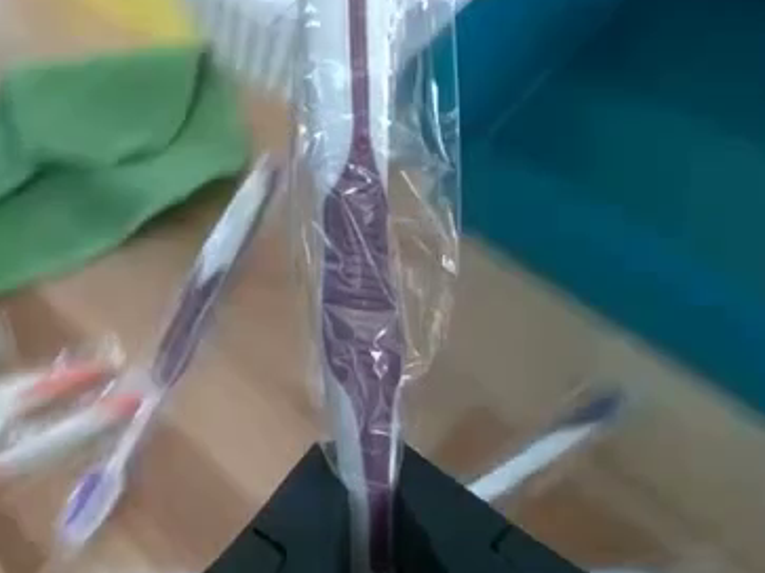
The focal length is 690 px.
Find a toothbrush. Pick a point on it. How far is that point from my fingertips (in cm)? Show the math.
Where the fingertips would meet: pixel (366, 464), depth: about 10.9 cm
Toothbrush: pixel (97, 494), depth: about 25.5 cm
Forward = object depth - fingertip depth = 25.5 - 10.9 = 14.6 cm
Right of the fingertips: about -8.6 cm
Down from the fingertips: about 3.6 cm
Total distance = sqrt(forward^2 + right^2 + down^2) = sqrt(14.6^2 + (-8.6)^2 + 3.6^2) = 17.3 cm
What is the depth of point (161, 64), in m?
0.339
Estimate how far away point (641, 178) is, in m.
0.268
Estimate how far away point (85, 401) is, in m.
0.280
